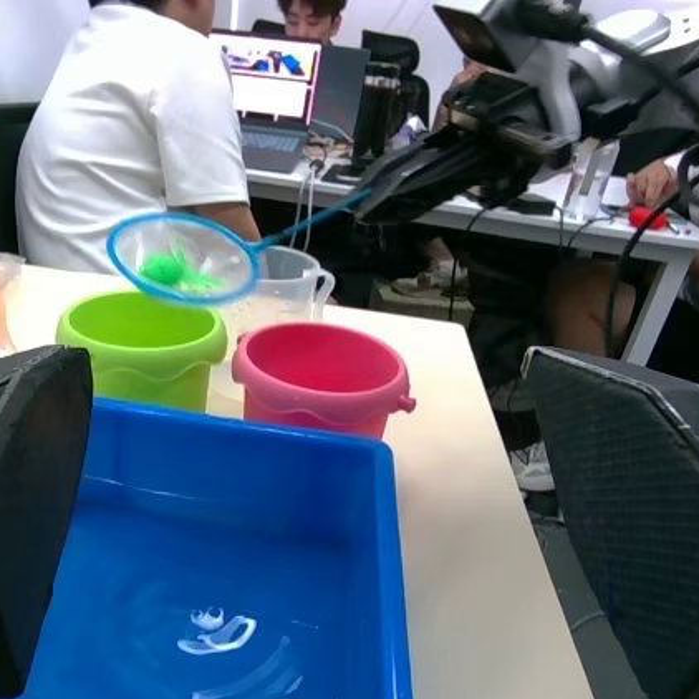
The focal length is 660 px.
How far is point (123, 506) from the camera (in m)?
0.391
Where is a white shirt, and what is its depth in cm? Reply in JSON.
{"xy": [134, 131], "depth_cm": 96.2}
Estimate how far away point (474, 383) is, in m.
0.613
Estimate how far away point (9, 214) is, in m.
1.030
